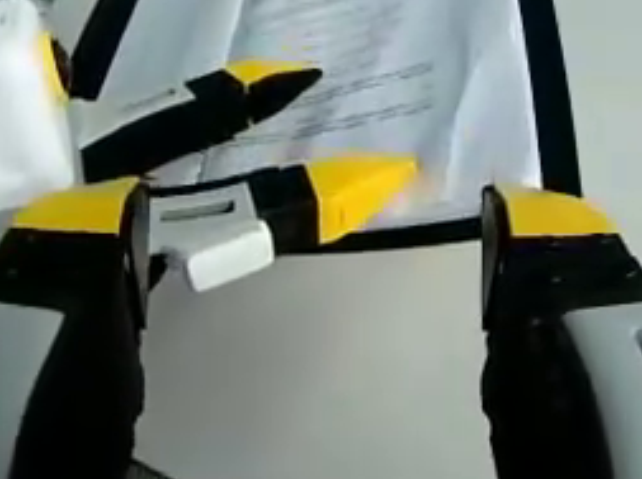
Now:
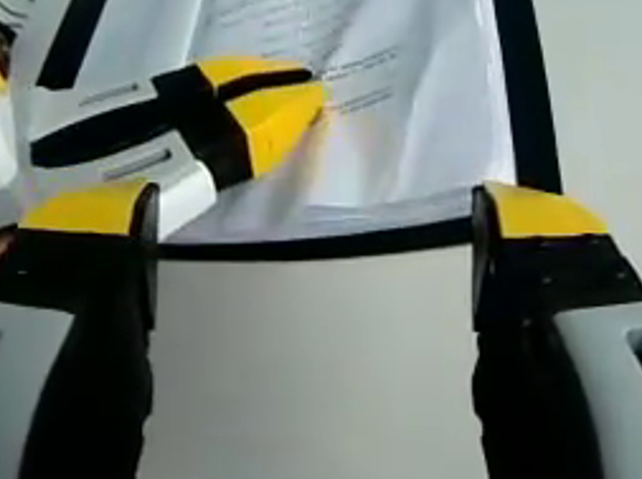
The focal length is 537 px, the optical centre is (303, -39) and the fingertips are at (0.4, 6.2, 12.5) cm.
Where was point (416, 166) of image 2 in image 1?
[460, 173]
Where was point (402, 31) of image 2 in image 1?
[439, 46]
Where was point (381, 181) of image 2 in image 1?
[426, 185]
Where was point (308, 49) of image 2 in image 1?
[345, 59]
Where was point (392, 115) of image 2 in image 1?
[432, 124]
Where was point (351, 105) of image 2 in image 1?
[389, 112]
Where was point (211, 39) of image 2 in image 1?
[251, 47]
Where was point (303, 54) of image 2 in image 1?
[340, 63]
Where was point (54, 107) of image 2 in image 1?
[100, 113]
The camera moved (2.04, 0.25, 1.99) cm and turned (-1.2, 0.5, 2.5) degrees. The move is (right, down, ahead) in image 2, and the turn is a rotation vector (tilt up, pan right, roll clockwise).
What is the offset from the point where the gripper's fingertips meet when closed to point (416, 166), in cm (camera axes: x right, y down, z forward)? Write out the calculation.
Same point in image 1: (460, 173)
Lens distortion: too large to triangulate
Depth by eye ≈ 17.1 cm
Right of the camera ≈ 3.9 cm
Down from the camera ≈ 7.0 cm
From the fingertips = (right, down, depth) - fingertips = (3.9, 7.0, 17.1) - (0.4, 6.2, 12.5) = (3.5, 0.8, 4.6) cm
If I closed now, would that point be between the fingertips? no
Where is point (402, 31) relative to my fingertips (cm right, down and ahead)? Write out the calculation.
Same point in image 1: (439, 46)
Lens distortion: too large to triangulate
Depth by eye ≈ 21.7 cm
Right of the camera = (x - centre x) × depth / focal length = (402 - 303) × 21.7 / 537 = 4.0 cm
Down from the camera = (y - centre y) × depth / focal length = (31 - (-39)) × 21.7 / 537 = 2.8 cm
From the fingertips = (right, down, depth) - fingertips = (4.0, 2.8, 21.7) - (0.4, 6.2, 12.5) = (3.6, -3.4, 9.2) cm
If I closed now, would that point be between the fingertips? no
